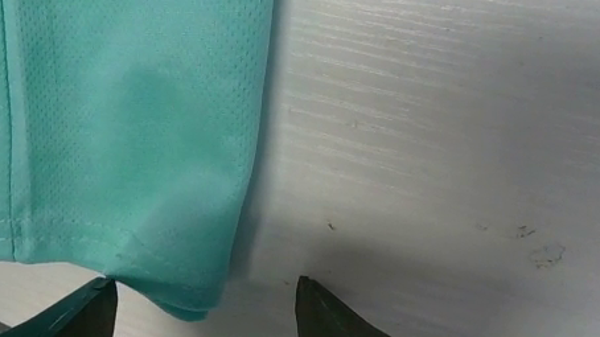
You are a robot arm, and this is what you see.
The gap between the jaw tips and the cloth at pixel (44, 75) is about 78 mm.
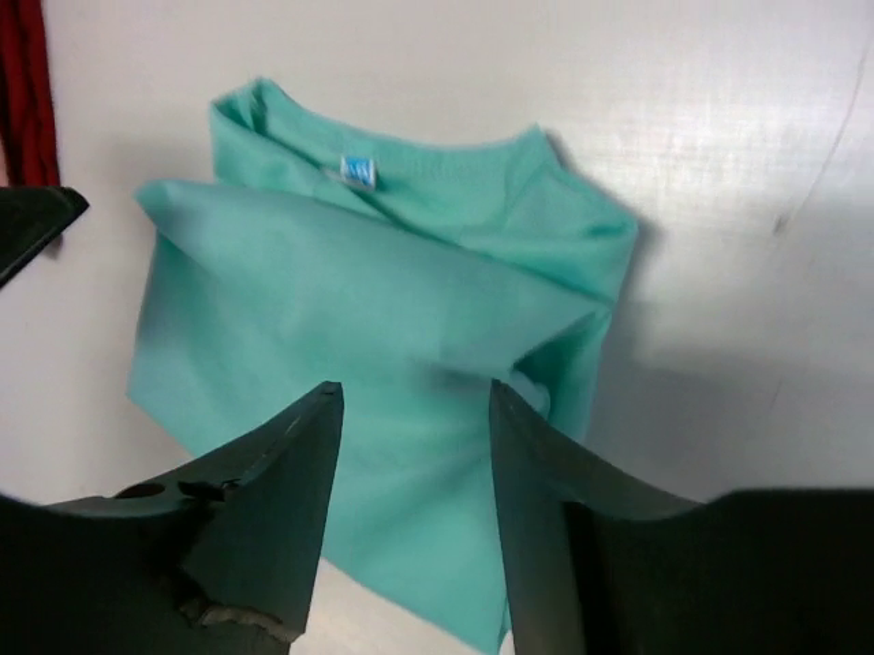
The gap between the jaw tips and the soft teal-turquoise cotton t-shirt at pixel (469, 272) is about 62 mm.
